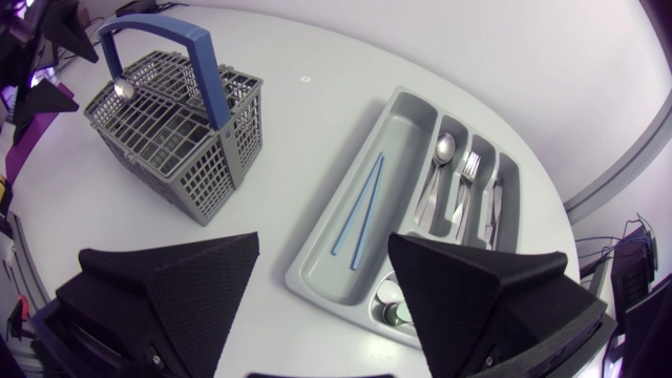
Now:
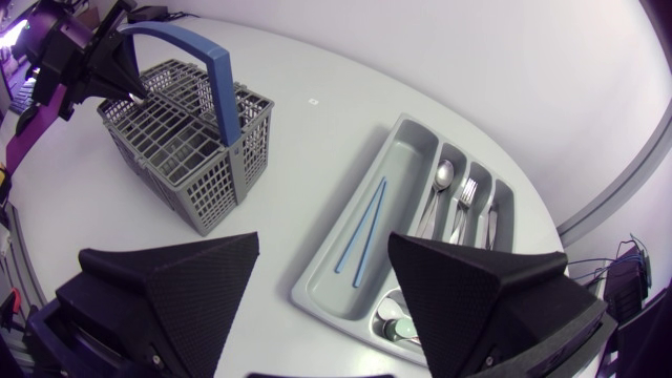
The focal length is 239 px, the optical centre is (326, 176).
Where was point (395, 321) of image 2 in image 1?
[396, 305]
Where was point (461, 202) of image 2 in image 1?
[464, 176]
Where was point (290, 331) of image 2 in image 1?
[287, 318]
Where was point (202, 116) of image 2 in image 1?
[189, 102]
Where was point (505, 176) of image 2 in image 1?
[509, 150]
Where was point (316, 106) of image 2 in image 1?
[308, 83]
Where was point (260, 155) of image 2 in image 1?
[254, 136]
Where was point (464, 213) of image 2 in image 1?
[467, 188]
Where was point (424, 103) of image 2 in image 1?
[422, 76]
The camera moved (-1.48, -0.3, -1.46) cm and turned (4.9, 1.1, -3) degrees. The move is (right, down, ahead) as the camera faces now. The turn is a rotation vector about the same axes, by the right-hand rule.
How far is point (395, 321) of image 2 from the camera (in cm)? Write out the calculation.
Match in image 1: (396, 305)
Lens distortion: too large to triangulate
Depth by eye ≈ 23.5 cm
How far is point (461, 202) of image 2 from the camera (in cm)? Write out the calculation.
Match in image 1: (464, 176)
Lens distortion: too large to triangulate
Depth by eye ≈ 37.5 cm
